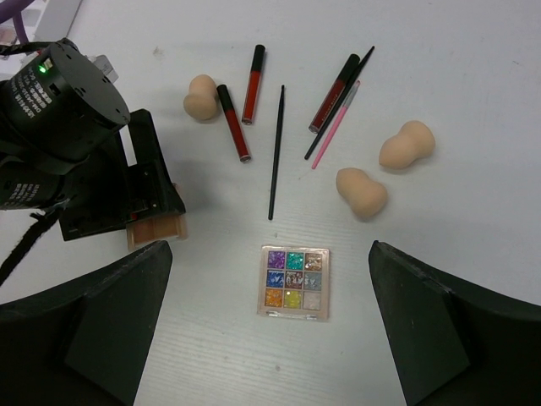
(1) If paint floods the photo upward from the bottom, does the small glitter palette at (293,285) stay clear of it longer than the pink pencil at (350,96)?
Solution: No
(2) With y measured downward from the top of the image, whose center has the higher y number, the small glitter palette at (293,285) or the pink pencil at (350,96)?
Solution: The small glitter palette
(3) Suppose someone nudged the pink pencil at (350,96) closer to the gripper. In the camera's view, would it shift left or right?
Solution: Left
